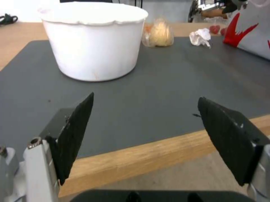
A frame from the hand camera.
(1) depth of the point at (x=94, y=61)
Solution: 9.7in
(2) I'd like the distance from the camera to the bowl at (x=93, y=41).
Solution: 9.0in
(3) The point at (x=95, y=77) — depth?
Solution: 10.5in
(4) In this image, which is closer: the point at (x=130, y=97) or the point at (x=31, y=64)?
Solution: The point at (x=130, y=97)
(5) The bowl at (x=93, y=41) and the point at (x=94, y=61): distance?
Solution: 1.1in
